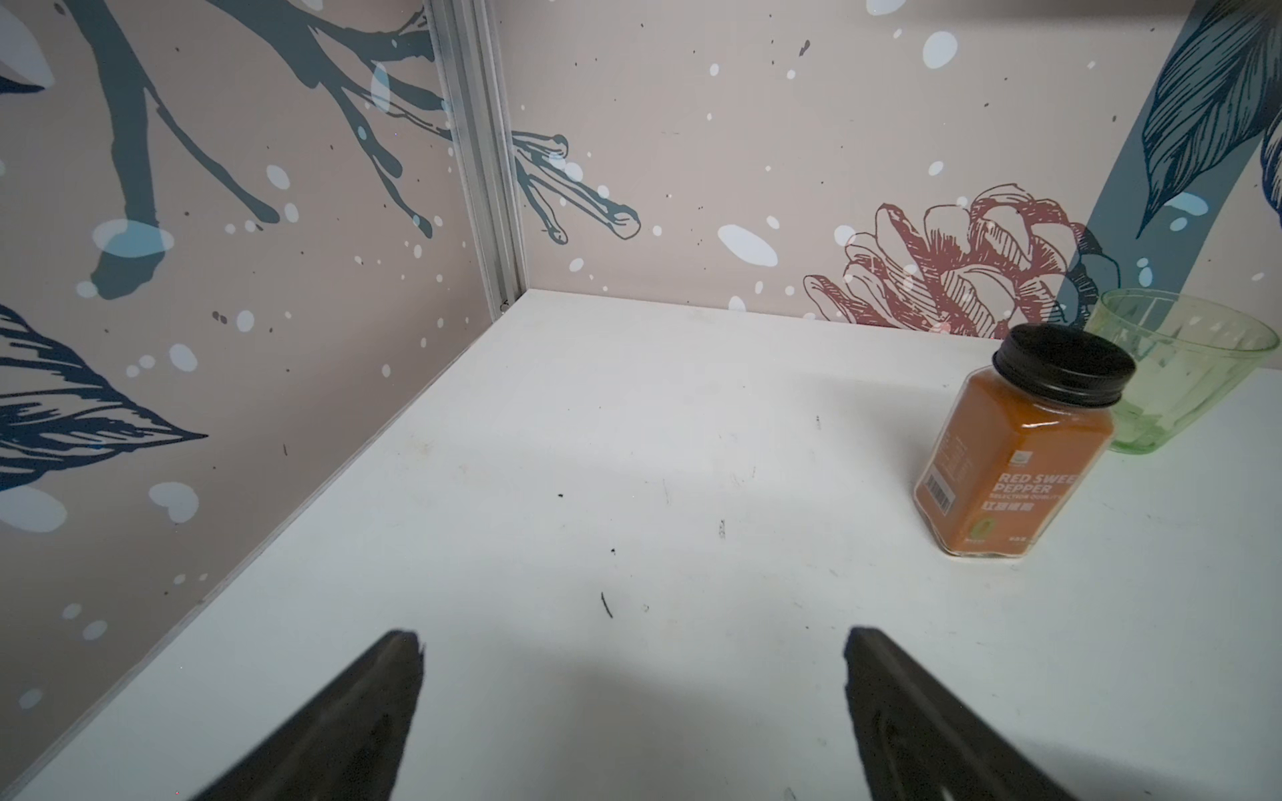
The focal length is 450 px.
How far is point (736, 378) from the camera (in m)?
0.364
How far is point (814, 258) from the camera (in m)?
0.455
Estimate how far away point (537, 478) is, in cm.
28.4
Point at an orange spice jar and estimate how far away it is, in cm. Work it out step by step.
Pixel: (1025, 435)
Edges: (970, 555), (1075, 330)
Size in pixels = sqrt((1075 - 970)^2 + (555 - 330)^2) = 248 px
Real size ≈ 10.9 cm
Depth = focal length * real size / size in pixels = 450 * 10.9 / 248 = 19.8 cm
